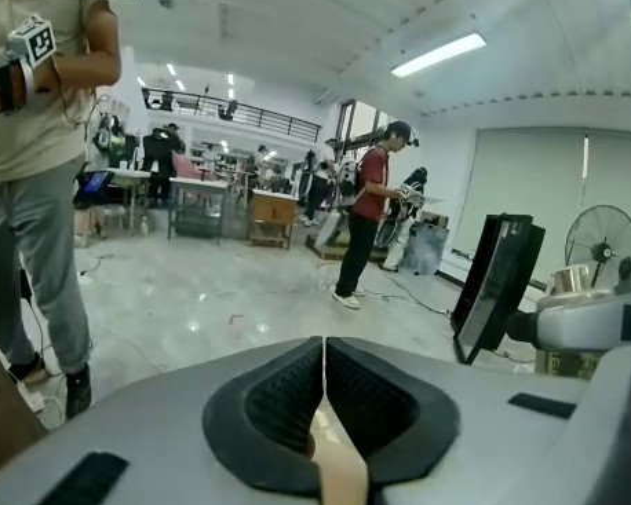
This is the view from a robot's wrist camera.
range to the point at (442, 172) (feet) ... 10.2
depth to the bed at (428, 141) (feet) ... No bed in this image.
camera-to-black screen at (493, 284) distance (feet) ... 3.5
